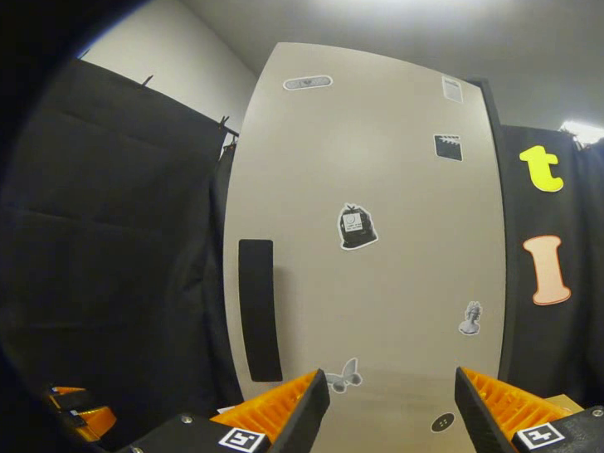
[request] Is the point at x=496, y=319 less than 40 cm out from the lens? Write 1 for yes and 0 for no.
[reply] 1
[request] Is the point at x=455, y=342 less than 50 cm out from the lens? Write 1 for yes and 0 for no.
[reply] 1
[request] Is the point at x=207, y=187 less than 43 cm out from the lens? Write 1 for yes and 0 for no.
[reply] 0
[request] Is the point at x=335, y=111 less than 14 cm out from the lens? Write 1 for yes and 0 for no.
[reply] 0
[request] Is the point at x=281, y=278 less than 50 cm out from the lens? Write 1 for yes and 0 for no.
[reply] 1
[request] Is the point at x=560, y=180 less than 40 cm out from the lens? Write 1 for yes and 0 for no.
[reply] 0
